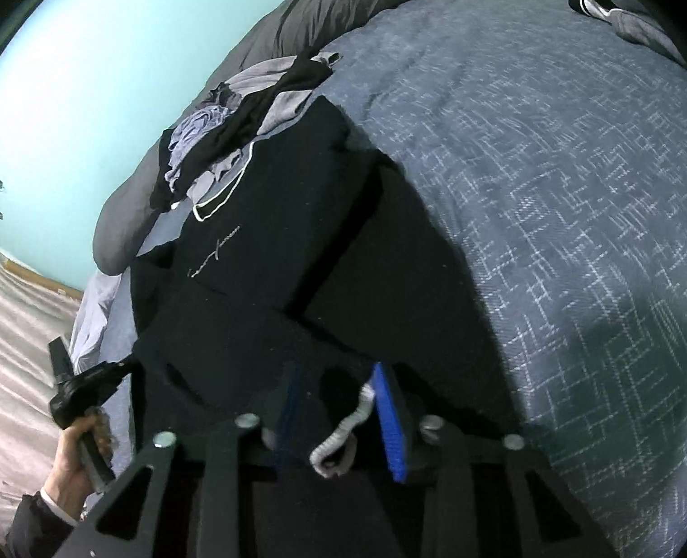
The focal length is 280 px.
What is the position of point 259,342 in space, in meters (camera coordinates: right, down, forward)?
(-0.054, 0.041, 0.171)

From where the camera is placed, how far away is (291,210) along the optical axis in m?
0.199

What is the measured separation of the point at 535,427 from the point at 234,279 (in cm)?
23.7

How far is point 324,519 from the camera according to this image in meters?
0.093

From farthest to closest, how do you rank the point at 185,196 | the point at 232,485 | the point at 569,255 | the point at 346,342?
the point at 185,196
the point at 346,342
the point at 569,255
the point at 232,485

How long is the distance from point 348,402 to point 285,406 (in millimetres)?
50

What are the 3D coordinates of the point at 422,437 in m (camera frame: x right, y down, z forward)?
(0.023, 0.046, 0.069)

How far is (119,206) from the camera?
0.839m

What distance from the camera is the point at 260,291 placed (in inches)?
7.58

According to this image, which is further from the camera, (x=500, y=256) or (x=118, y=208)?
(x=118, y=208)

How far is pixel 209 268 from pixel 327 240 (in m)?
0.190

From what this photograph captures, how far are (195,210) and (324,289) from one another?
381 millimetres

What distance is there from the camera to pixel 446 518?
3.9 cm

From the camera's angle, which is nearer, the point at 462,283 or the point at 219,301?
the point at 462,283

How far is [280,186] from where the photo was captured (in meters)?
0.230

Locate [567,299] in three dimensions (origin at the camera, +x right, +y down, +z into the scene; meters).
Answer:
(0.091, 0.006, 0.085)

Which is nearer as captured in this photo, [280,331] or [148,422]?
[280,331]

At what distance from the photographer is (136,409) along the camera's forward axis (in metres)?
0.274

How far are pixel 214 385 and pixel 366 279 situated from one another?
14.1 cm

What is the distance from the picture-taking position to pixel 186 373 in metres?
0.216

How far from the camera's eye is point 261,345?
16.9cm

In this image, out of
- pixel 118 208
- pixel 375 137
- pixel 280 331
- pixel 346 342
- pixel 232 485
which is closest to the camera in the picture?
pixel 232 485

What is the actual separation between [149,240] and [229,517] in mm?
1029
